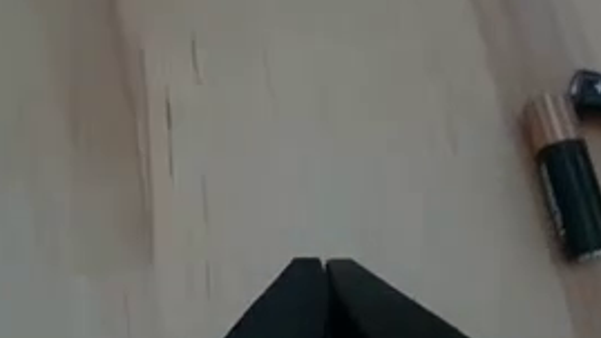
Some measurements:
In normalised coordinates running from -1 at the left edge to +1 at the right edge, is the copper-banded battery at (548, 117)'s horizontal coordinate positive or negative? Positive
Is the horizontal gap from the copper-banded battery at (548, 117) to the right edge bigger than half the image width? No
